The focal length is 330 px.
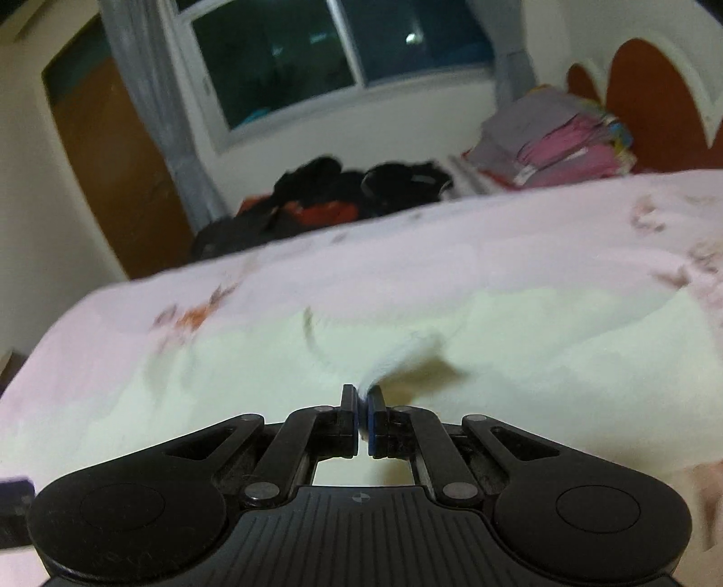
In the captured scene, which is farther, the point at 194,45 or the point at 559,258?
the point at 194,45

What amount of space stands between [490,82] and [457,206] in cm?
154.9

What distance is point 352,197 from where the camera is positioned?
1.138 metres

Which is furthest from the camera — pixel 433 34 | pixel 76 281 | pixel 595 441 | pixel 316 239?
pixel 76 281

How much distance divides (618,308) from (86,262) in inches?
107.18

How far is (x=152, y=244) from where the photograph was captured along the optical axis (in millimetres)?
1945

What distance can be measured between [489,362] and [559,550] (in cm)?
19.7

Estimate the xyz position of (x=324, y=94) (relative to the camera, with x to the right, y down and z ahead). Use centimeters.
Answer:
(-18.0, -116.3, 152.6)

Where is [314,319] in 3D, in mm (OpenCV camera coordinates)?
(-41, 7, 319)

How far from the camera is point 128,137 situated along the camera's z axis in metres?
1.517

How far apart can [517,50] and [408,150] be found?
85.6 cm

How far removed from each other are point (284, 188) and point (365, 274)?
3.781 ft

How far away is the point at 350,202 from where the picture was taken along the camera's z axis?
1.128 metres

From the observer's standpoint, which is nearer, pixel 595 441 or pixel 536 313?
pixel 595 441

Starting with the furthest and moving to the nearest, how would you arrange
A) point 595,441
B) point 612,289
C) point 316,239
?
1. point 316,239
2. point 612,289
3. point 595,441

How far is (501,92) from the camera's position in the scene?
1.363 m

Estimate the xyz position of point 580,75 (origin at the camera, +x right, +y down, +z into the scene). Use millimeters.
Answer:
(1100, -1165, 1065)

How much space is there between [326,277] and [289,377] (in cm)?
14.1

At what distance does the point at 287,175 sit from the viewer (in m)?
1.391

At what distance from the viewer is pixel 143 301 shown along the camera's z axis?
0.482 m

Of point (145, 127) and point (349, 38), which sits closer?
point (349, 38)

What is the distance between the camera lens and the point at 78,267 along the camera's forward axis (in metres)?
1.751

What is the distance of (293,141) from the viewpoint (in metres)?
1.642
